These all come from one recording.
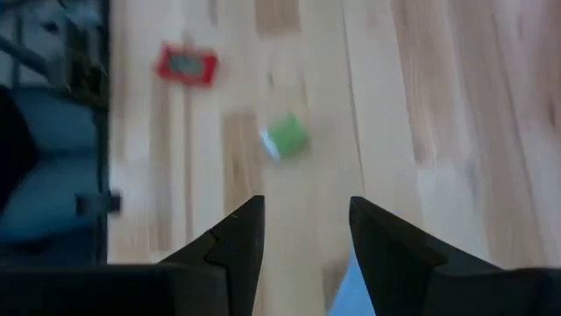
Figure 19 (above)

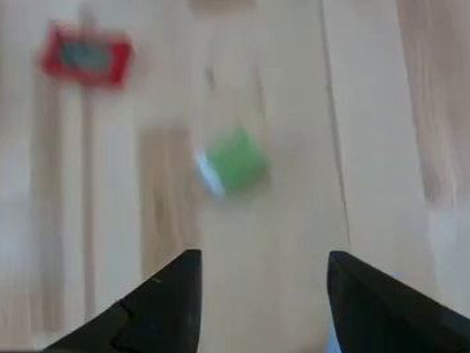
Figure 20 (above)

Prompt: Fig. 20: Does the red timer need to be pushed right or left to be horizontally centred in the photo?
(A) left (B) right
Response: B

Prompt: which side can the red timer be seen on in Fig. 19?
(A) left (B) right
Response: A

